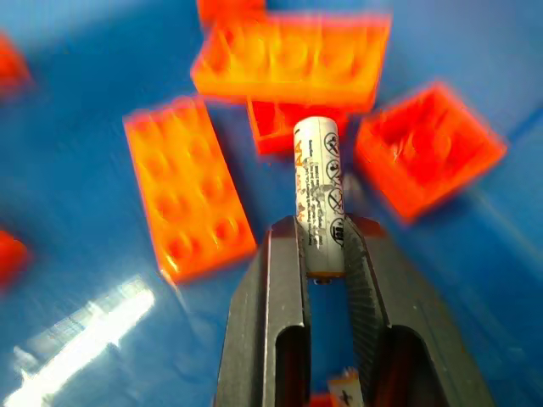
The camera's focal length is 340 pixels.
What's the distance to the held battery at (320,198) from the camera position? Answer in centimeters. 9.8
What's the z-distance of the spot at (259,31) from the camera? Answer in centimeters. 12.0
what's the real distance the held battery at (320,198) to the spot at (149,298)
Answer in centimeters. 6.5
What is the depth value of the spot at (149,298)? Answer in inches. 4.3
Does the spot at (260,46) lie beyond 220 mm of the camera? No.
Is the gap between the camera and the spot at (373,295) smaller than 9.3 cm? Yes.
